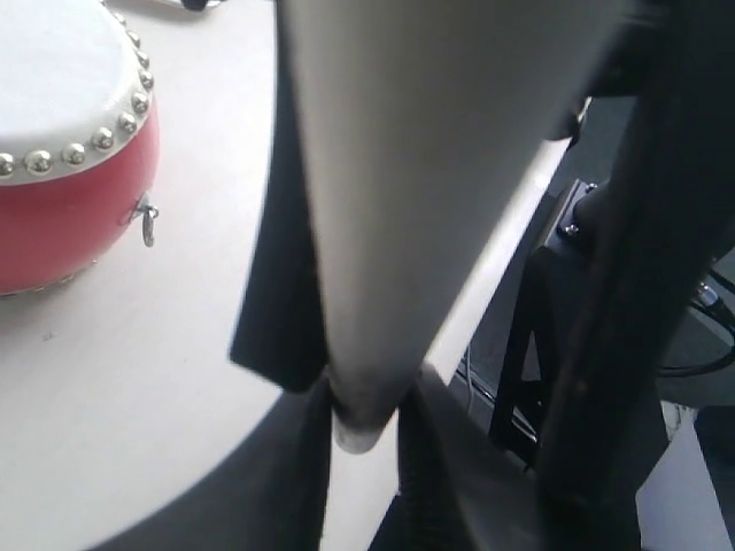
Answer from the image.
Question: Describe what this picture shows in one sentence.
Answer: A blurry grey and black gripper reaches over a pale table with a red, studded drum at the left, while dark equipment and cables are visible beyond the table on the right.

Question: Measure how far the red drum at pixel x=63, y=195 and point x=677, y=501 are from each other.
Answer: ~302 mm

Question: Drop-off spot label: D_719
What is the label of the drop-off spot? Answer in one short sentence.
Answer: The drop-off spot is labelled D_719.

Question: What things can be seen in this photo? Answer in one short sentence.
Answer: A red drum with a white top and metal studs, a pale table, a blurry grey and black gripper, and some dark equipment with cables.

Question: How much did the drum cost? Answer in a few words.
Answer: Can't tell from the photo.

